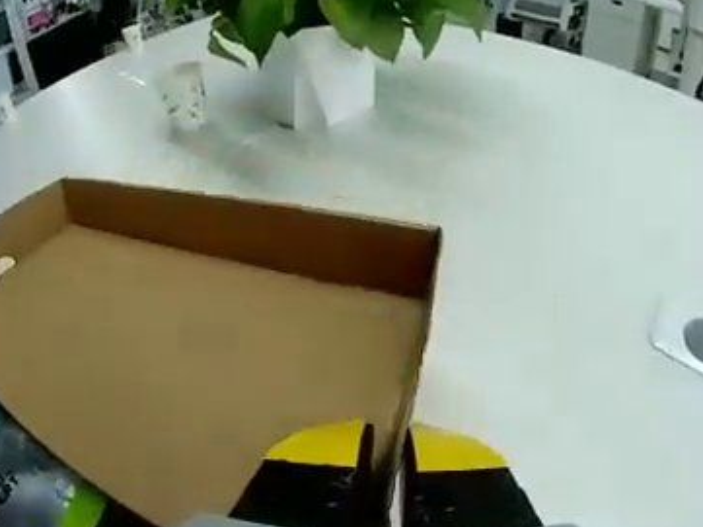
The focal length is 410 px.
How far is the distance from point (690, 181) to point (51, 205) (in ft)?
2.051

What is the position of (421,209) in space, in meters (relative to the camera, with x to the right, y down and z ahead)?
(0.060, -0.046, 0.344)

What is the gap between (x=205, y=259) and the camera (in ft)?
0.776

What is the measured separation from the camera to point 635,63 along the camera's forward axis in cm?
201.1

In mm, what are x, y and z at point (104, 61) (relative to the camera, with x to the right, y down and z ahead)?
(-843, -649, 1068)

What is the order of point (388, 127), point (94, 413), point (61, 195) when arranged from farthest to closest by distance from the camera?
1. point (388, 127)
2. point (61, 195)
3. point (94, 413)

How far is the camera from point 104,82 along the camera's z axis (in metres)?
0.838

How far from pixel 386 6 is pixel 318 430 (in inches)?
14.78

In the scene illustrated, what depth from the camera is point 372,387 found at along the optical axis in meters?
0.165

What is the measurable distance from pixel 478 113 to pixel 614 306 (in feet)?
1.039

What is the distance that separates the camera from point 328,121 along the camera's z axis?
0.462 meters

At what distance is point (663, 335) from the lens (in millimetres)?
222

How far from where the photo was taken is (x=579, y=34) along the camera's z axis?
2.256 meters

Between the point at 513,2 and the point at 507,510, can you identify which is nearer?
the point at 507,510

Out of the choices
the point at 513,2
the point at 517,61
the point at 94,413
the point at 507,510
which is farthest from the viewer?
the point at 513,2

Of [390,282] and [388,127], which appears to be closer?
[390,282]

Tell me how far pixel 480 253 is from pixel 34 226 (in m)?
0.349

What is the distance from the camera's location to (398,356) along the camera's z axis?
0.177 metres

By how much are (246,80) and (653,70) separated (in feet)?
10.160

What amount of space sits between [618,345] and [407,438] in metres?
0.201

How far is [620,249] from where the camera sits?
284mm

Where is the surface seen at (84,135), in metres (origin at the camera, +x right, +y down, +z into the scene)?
(-0.471, -0.211, 0.582)

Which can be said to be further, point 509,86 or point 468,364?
point 509,86
